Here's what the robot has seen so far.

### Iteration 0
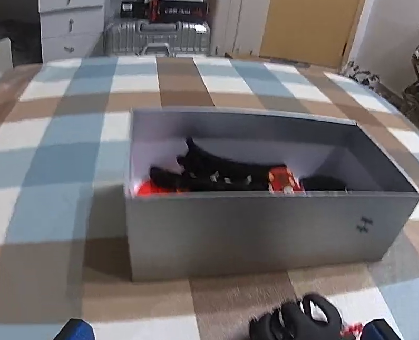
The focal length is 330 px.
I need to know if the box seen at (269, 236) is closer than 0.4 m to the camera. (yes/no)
Yes.

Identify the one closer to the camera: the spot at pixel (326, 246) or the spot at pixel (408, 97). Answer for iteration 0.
The spot at pixel (326, 246).


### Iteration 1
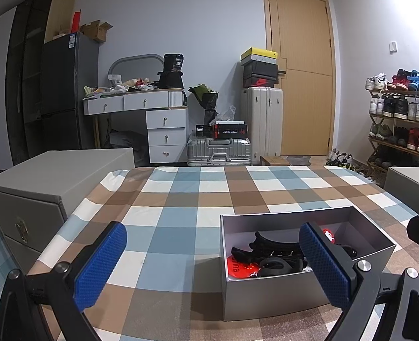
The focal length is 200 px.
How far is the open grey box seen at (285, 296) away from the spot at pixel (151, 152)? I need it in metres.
1.711 m.

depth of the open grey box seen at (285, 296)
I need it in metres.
0.139 m.

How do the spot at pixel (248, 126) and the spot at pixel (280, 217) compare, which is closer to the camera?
The spot at pixel (280, 217).

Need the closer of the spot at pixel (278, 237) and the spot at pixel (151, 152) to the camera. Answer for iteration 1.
The spot at pixel (278, 237).

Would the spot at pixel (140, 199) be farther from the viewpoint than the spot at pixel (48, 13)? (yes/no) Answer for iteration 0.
No.

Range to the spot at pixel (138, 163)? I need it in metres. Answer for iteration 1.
1.810 m.

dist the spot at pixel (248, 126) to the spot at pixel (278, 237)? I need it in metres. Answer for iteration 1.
1.581 m.

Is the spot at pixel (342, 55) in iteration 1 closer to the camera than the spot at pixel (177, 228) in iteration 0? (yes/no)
No.

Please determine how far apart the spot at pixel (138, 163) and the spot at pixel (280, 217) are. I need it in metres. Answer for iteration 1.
1.758 m.

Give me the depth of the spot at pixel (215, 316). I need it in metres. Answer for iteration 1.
0.157 m.

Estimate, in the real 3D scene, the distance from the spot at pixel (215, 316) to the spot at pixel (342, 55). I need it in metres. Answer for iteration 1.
2.757 m.

